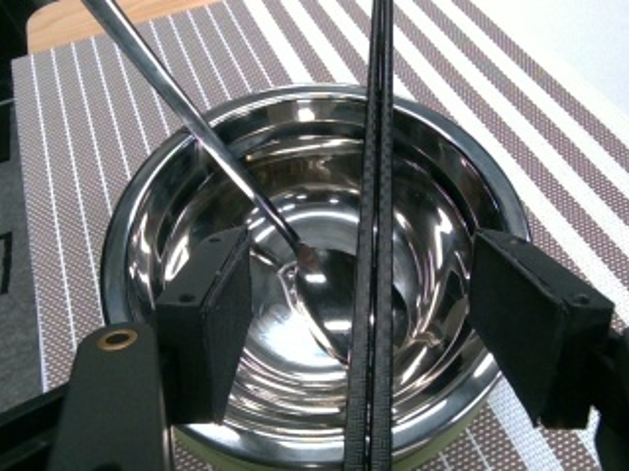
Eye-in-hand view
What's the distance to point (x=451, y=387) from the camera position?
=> 0.113 m.
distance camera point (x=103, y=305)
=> 0.130 m.
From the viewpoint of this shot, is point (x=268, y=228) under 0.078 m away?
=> No.
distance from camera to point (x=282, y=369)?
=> 0.159 m.
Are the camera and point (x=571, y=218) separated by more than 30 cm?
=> No.
